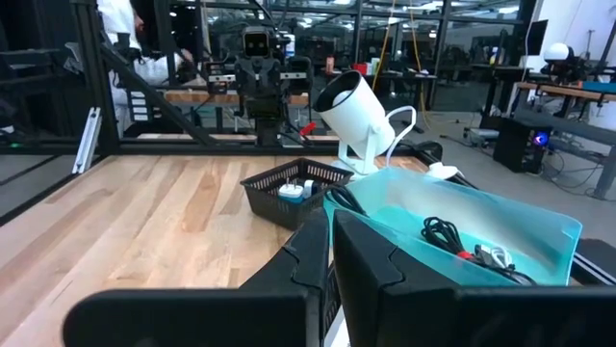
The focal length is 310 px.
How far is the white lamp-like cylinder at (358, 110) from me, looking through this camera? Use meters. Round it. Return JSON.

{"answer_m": 0.58}

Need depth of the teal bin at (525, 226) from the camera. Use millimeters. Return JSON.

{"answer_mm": 408}

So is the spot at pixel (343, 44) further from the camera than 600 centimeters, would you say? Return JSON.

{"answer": false}

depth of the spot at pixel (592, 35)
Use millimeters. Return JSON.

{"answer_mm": 3335}

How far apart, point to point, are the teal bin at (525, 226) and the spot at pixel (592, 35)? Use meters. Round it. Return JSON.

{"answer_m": 4.32}

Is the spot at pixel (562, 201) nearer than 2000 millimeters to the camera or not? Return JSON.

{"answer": false}

